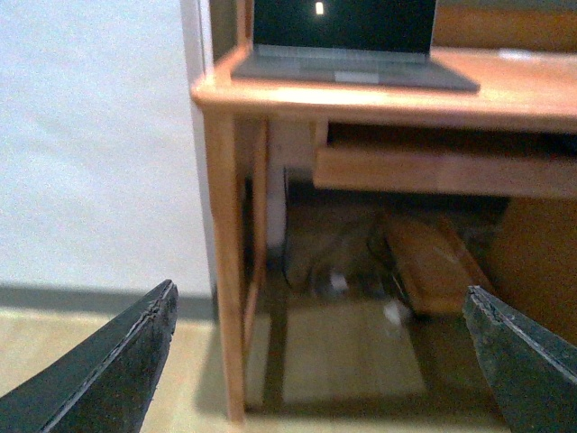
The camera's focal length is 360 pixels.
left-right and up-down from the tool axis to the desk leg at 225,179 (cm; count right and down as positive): (-8.8, 11.6)
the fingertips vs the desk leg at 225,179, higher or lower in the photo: lower
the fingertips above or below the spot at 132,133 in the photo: below
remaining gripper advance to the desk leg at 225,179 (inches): 13.8
